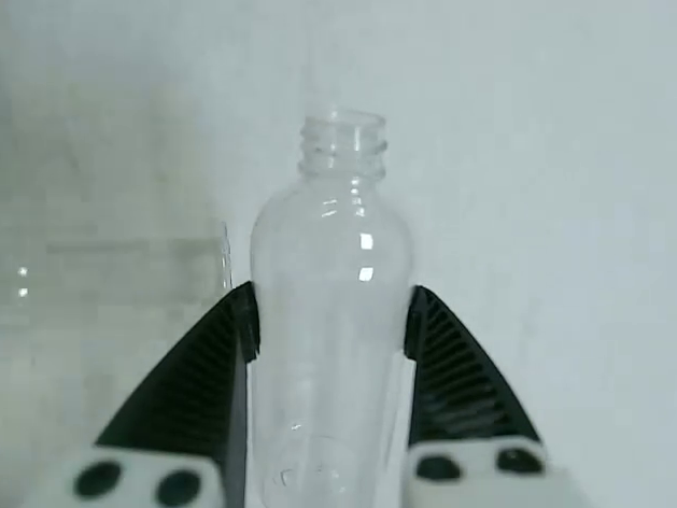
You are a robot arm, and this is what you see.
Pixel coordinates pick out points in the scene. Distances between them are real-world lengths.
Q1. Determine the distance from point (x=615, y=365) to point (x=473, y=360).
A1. 0.217 metres

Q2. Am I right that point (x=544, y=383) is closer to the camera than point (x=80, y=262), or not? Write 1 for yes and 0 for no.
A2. 0

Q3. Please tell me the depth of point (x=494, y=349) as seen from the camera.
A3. 0.258 metres

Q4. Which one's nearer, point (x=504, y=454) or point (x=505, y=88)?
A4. point (x=504, y=454)

